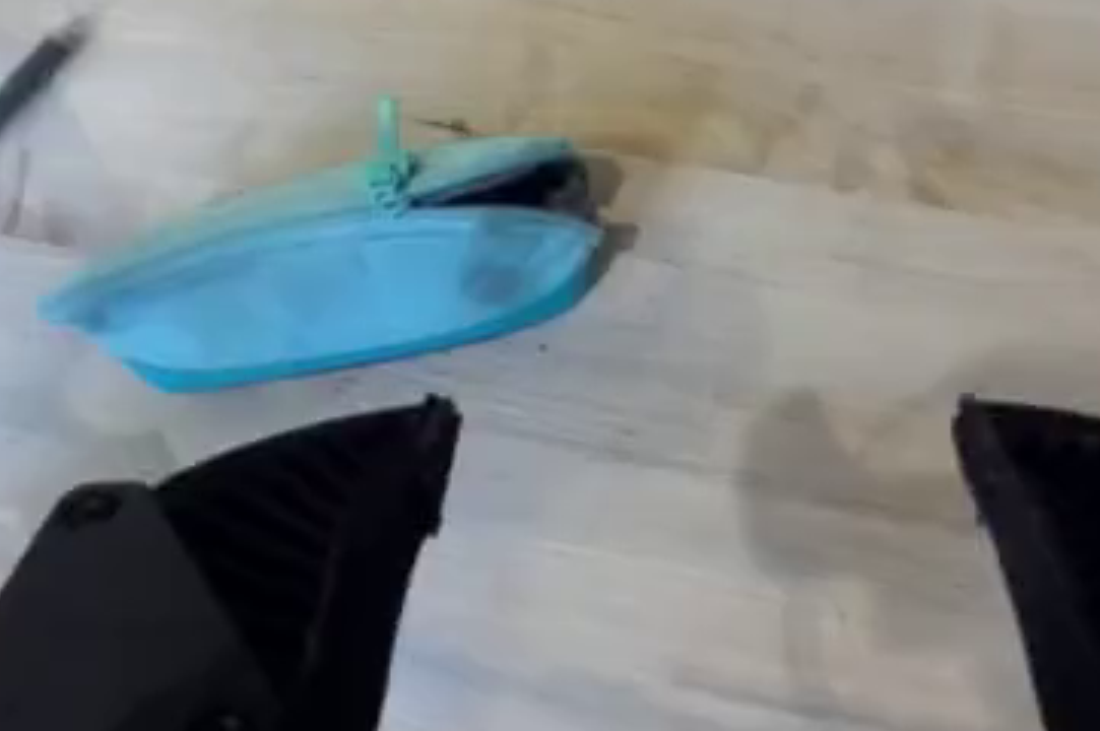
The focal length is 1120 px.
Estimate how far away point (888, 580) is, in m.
0.478
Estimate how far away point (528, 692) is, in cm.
49.9
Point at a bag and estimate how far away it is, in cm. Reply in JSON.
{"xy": [333, 284], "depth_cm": 44.4}
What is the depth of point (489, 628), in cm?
50.4
